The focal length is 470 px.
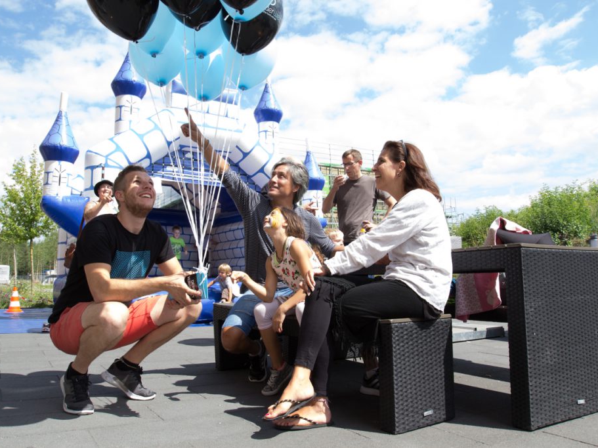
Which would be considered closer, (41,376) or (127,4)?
(41,376)

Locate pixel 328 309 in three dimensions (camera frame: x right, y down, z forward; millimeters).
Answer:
(124, 361, 1995)

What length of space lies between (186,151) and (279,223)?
9.32 meters

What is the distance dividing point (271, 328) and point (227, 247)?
11511 millimetres

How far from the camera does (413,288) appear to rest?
199cm

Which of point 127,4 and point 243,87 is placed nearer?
point 127,4

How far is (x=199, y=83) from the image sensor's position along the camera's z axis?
8.57 meters

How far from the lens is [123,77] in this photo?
34.7ft

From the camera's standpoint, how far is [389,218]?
205 cm

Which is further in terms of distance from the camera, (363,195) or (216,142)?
(216,142)

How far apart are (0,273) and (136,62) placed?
2709 cm

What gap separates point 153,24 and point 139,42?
1.65 ft

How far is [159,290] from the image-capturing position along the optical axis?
2183 mm

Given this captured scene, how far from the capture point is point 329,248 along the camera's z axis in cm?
284

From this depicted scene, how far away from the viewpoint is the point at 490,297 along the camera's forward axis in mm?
2912

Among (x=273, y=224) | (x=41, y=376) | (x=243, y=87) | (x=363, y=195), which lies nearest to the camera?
(x=273, y=224)

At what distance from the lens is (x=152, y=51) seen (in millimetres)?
7055

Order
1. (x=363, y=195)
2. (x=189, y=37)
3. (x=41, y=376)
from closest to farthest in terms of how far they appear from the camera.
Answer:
(x=41, y=376), (x=363, y=195), (x=189, y=37)

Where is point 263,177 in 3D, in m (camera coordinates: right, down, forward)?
(-0.83, -1.09, 11.01)

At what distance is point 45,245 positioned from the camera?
47.0 meters

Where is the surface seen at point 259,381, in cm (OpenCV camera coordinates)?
(-24, 96, 287)

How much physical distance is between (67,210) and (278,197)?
23.5 feet

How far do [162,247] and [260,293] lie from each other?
0.60 meters
